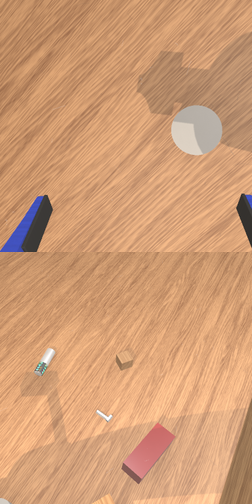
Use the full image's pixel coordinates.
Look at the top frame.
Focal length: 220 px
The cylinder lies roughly 10.8 centimeters from the fingertips.
